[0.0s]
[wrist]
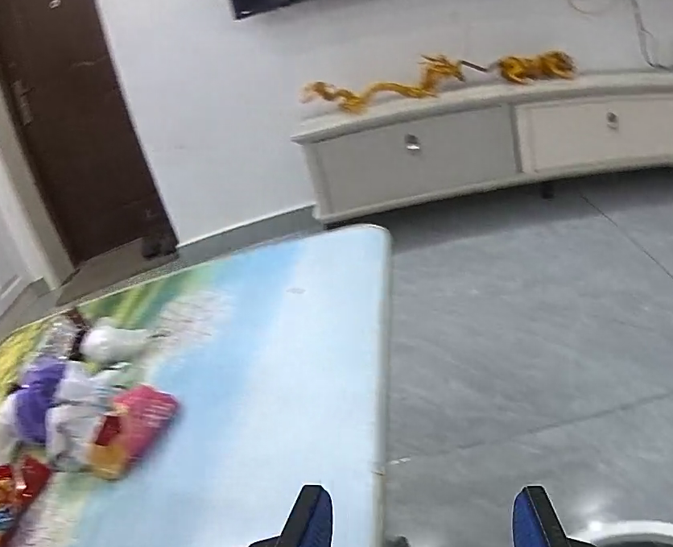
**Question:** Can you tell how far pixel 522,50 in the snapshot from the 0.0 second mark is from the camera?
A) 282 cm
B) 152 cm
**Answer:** B

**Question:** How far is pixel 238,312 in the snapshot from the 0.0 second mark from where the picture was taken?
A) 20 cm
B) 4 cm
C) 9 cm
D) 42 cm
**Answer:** D

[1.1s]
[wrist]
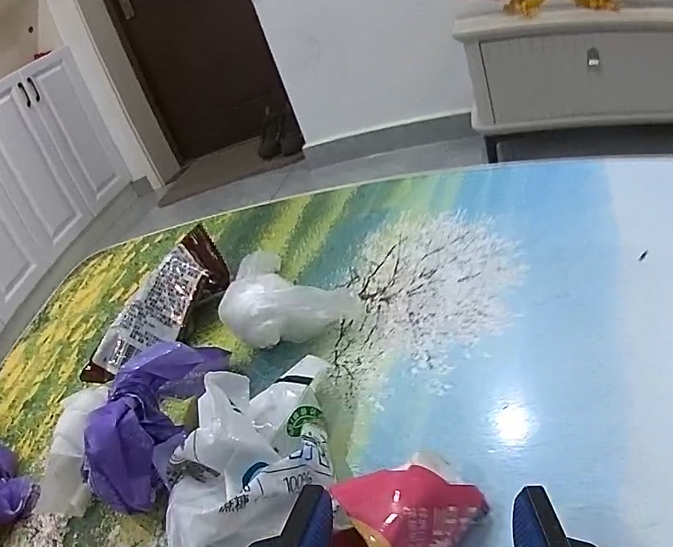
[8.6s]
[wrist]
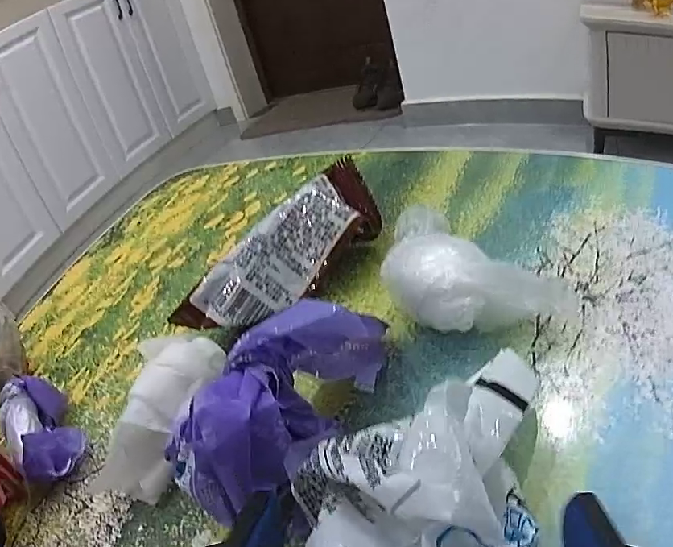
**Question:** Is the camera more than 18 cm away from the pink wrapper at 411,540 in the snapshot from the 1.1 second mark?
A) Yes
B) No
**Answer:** B

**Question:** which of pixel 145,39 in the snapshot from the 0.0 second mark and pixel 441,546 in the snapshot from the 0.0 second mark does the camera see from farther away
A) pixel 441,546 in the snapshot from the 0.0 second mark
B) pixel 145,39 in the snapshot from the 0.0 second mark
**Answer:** B

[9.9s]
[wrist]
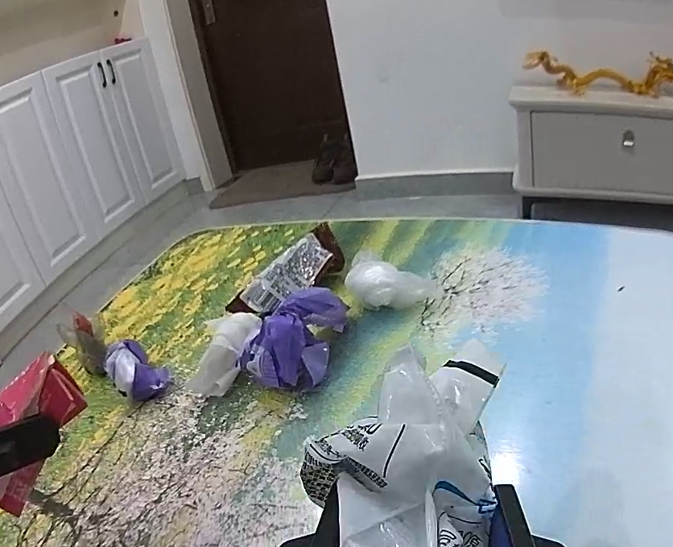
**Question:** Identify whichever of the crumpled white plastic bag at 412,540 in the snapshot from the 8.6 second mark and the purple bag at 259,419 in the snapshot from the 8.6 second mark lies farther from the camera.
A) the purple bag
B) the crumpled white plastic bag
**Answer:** A

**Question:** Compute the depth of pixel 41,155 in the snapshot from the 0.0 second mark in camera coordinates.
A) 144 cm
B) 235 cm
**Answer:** B

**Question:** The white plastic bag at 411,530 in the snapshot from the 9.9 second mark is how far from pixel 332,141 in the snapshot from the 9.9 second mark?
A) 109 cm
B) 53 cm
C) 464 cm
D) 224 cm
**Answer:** D

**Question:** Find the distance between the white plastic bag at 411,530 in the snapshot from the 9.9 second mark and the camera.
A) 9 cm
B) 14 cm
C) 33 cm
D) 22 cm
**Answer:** A

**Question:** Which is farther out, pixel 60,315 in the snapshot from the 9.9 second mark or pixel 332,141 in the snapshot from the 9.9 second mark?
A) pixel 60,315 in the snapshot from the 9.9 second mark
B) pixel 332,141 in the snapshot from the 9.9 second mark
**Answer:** B

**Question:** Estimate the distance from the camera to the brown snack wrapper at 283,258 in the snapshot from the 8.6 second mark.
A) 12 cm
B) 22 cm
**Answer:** B

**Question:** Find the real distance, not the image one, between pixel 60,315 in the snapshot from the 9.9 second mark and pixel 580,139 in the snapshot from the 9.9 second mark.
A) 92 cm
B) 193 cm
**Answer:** B

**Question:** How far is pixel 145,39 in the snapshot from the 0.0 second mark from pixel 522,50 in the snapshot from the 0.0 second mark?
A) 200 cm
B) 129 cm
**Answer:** B

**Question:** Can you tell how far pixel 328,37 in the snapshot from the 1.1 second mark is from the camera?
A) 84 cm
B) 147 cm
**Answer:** B

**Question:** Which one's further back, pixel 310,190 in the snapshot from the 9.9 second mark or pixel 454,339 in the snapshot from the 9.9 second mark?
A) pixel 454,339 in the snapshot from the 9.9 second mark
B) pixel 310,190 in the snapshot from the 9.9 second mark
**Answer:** B

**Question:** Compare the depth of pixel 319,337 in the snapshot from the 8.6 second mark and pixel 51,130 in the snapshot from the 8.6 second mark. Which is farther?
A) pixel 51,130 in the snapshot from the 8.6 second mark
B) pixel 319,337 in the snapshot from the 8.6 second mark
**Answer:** A

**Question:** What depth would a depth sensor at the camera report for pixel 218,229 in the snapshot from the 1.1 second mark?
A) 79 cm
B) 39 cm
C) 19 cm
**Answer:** B

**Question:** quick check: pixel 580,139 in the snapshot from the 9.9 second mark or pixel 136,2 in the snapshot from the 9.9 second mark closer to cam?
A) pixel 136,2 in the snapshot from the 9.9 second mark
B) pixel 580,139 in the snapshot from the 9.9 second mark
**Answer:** B

